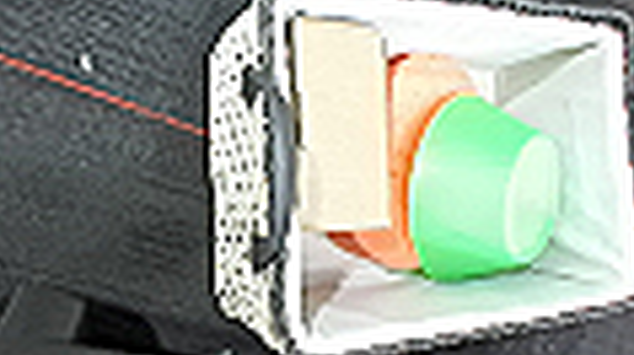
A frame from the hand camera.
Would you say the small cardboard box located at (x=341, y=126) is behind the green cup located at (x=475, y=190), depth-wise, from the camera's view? No.
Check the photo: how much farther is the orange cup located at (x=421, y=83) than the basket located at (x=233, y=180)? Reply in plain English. From the camera, the orange cup located at (x=421, y=83) is more distant than the basket located at (x=233, y=180) by 8.6 cm.
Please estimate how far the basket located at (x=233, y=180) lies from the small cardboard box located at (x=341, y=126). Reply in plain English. A string stretched from the basket located at (x=233, y=180) to the small cardboard box located at (x=341, y=126) would measure 11.0 cm.
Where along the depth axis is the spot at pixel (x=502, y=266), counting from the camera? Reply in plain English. The distance between the camera and the spot at pixel (x=502, y=266) comes out to 48.8 cm.
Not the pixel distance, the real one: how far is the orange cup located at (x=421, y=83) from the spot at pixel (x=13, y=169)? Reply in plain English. The direct distance between the orange cup located at (x=421, y=83) and the spot at pixel (x=13, y=169) works out to 40.5 cm.
